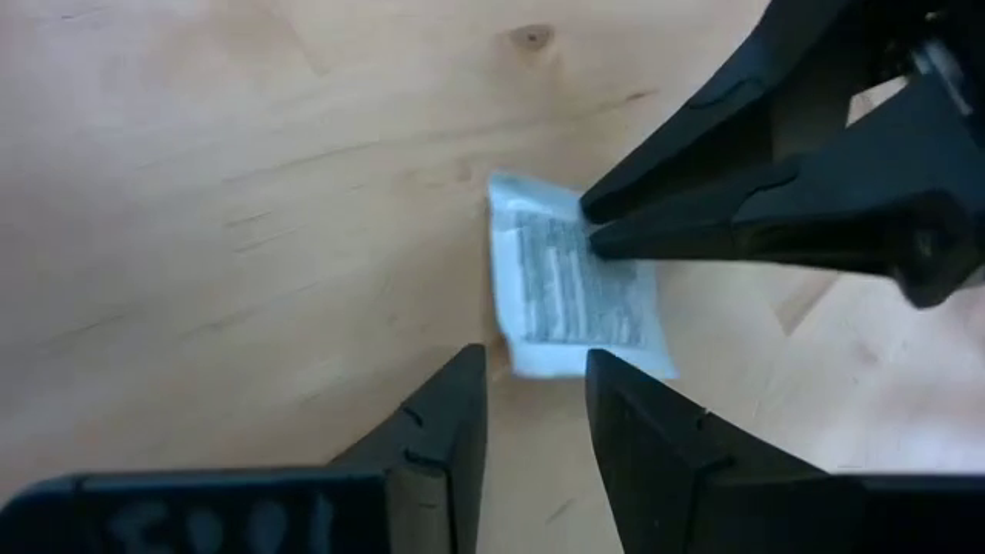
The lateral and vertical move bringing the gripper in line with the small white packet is 11 mm right and 4 mm up.
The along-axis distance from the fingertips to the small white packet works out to 29 mm.
